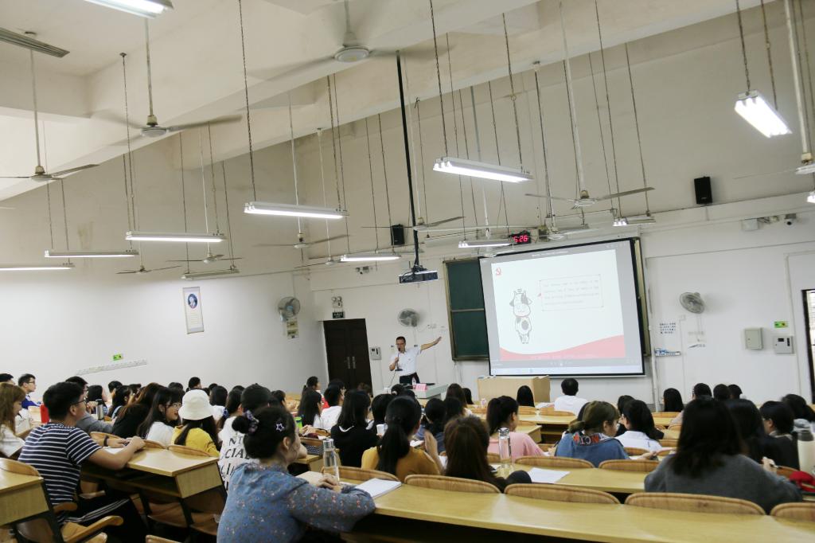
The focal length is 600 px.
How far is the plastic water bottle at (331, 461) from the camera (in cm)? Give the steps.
Edges: (331, 438), (333, 477)
Real size: about 20.5 cm
Size in the image = sqrt((333 - 331)^2 + (477 - 438)^2) = 39 px
Distance = focal length * real size / size in the image = 600 * 20.5 / 39 = 315.4 cm
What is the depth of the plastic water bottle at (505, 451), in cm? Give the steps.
Edges: (504, 427), (506, 476)
Real size: about 29.8 cm
Size in the image = sqrt((506 - 504)^2 + (476 - 427)^2) = 49 px
Distance = focal length * real size / size in the image = 600 * 29.8 / 49 = 364.9 cm
